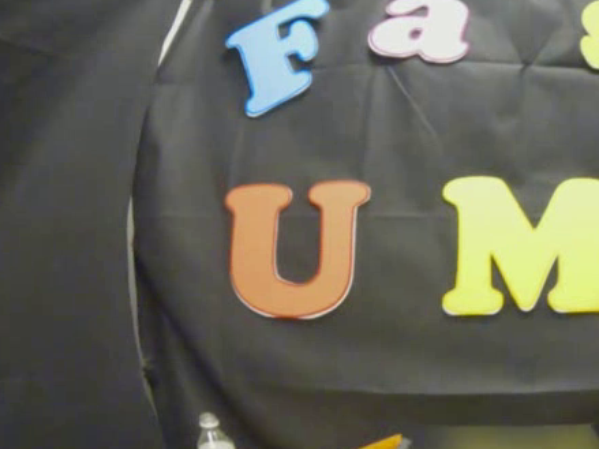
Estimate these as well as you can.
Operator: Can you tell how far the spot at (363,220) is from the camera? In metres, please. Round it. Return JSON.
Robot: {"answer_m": 0.89}
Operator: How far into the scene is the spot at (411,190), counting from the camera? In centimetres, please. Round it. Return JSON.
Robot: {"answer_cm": 87}
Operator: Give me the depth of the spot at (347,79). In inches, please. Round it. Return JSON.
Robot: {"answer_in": 39}
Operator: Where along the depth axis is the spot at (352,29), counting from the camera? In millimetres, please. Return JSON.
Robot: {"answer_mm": 1030}
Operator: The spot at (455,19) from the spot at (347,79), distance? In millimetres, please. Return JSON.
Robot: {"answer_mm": 306}
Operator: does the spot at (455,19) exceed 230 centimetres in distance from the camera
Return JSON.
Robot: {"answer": false}
